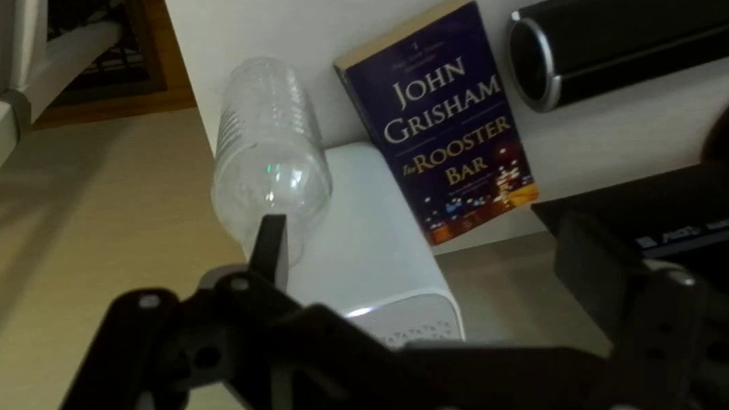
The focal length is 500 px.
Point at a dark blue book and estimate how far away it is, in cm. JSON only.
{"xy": [420, 79], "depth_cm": 37.1}
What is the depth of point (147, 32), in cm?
96.9
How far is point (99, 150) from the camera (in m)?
0.91
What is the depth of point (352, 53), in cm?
37.6
